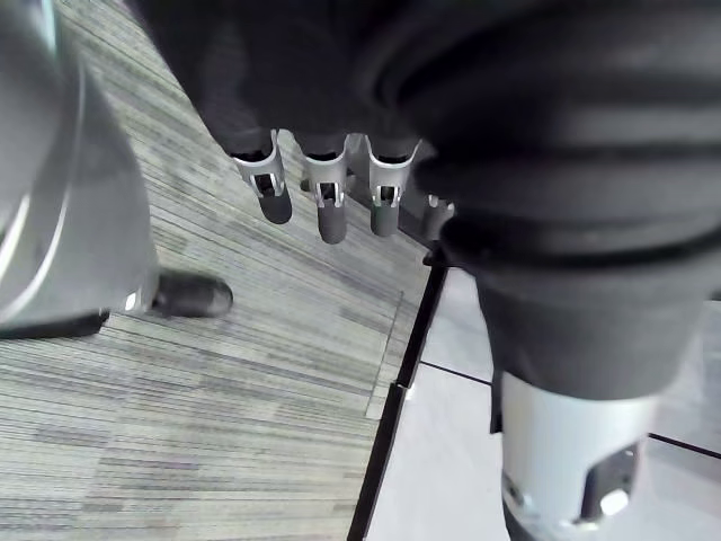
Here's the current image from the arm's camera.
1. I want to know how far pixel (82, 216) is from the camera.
131 mm.
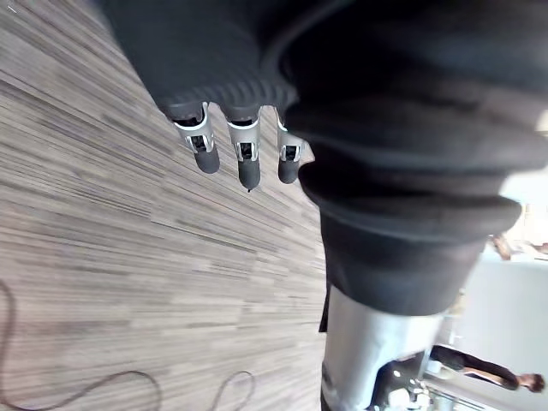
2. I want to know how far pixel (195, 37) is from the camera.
62 mm.
